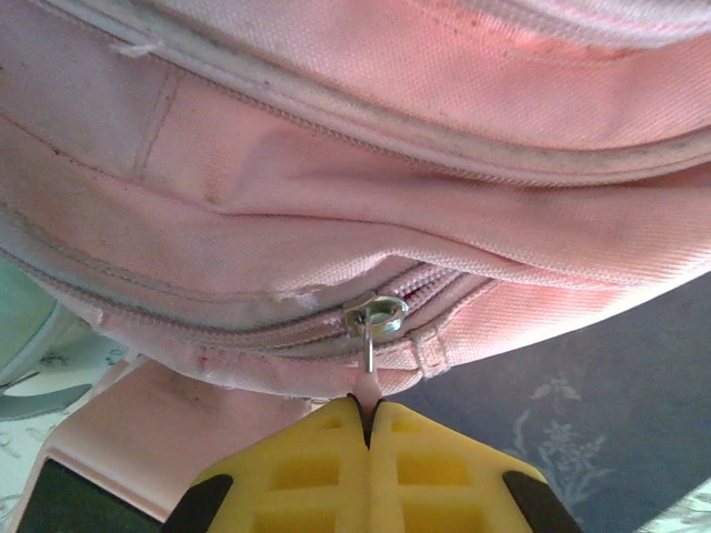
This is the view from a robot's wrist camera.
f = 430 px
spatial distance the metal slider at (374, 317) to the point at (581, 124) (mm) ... 55
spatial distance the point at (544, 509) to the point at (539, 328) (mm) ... 47
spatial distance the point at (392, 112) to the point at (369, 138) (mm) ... 6
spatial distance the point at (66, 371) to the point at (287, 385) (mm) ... 149
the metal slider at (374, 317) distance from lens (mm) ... 90
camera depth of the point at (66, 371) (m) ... 0.194
